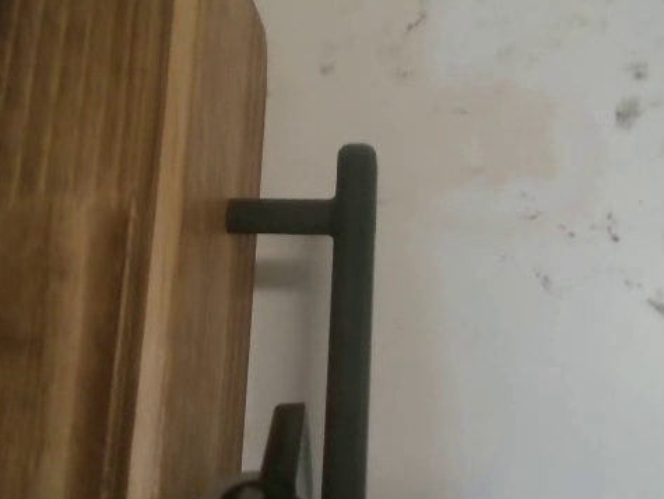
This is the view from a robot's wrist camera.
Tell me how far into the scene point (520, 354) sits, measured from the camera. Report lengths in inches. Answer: 14.0 in
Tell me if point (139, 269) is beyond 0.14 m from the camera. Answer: Yep
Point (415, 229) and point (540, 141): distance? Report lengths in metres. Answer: 0.068 m
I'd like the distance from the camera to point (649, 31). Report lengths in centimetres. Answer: 38.5 cm
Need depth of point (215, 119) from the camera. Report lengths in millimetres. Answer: 306 mm
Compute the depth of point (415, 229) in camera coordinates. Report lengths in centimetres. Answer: 37.5 cm
